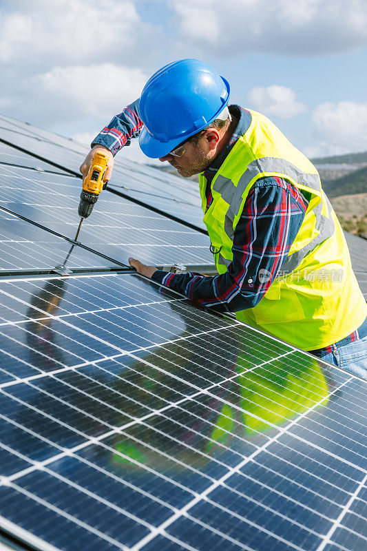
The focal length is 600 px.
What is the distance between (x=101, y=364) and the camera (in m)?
2.99

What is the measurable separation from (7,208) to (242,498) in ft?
12.6

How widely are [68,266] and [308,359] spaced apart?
1.87 meters

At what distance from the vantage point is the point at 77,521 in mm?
1873

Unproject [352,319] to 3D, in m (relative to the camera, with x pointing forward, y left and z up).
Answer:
(4.73, -1.34, -0.35)

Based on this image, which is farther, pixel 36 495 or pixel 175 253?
pixel 175 253

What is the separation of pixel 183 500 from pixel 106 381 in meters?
0.81

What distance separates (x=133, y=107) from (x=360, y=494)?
4344mm

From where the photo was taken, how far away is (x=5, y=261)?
13.2ft

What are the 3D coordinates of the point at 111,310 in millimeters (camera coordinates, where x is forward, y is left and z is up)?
(3809, 457, -222)

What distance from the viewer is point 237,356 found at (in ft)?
12.4

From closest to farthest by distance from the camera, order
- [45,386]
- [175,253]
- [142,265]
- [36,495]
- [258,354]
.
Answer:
[36,495] < [45,386] < [258,354] < [142,265] < [175,253]

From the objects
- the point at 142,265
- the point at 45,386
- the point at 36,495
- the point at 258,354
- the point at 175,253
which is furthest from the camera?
the point at 175,253

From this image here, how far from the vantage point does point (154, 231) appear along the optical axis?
263 inches

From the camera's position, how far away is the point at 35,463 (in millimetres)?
2059

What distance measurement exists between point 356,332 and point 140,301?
1.83 metres

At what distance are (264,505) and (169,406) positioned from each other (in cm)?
67

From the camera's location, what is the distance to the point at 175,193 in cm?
1172

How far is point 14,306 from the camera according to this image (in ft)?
10.8

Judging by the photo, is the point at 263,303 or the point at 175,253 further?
the point at 175,253

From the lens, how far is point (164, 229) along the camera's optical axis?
22.8 ft

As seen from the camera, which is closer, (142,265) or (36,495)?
(36,495)

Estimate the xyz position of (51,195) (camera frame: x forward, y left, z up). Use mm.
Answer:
(6441, 1418, 858)
